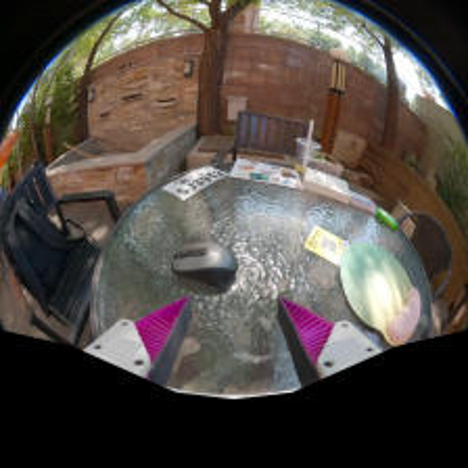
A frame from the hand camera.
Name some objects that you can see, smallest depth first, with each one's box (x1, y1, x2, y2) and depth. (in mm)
- gray computer mouse: [171, 242, 238, 286]; 230 mm
- green oval mouse pad: [341, 242, 412, 345]; 248 mm
- yellow card: [305, 226, 349, 265]; 329 mm
- white box: [303, 167, 351, 205]; 470 mm
- colorful printed paper: [230, 159, 303, 190]; 541 mm
- black chair: [211, 111, 307, 165]; 1049 mm
- white box: [228, 96, 249, 121]; 2511 mm

